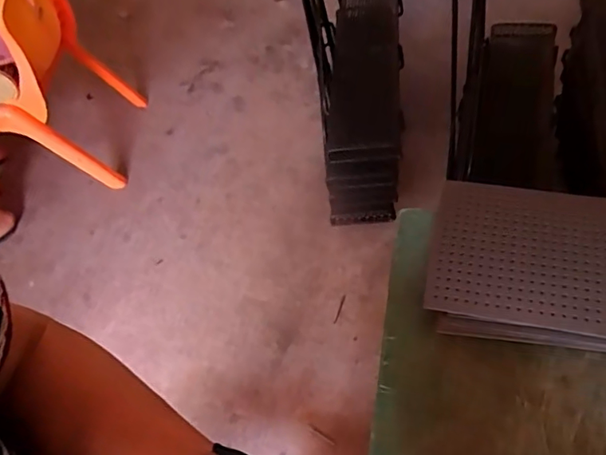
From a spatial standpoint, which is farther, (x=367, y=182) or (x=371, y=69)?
(x=371, y=69)

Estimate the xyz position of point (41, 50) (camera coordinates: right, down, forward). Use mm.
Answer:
(-540, -367, 1158)

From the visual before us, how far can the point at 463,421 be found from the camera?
0.402 metres

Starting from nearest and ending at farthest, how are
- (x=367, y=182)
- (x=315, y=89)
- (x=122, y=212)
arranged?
(x=367, y=182) < (x=122, y=212) < (x=315, y=89)

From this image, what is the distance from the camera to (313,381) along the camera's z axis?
1.042 m

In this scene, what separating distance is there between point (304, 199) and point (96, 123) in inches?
27.43

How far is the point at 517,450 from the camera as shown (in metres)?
0.379

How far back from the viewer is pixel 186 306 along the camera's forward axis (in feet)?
3.821

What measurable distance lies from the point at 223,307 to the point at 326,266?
24.2 cm

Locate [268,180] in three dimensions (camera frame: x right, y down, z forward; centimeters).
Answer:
(-8.4, -11.7, 133.1)

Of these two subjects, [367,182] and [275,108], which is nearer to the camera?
[367,182]

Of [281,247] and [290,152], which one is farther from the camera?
[290,152]

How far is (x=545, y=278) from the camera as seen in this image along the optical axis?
1.370 ft

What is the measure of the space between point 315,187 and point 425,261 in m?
0.877

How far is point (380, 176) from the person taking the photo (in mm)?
1039

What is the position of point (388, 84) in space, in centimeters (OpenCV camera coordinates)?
(19.9, -32.7, 118.1)

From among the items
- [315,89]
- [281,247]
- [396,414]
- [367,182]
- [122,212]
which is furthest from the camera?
[315,89]

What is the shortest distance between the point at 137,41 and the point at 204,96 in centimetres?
34.8

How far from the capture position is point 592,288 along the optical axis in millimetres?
407

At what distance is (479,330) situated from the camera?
1.408 ft

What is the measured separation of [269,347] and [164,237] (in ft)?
1.359

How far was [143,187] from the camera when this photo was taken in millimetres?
1446

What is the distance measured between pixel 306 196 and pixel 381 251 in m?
0.258
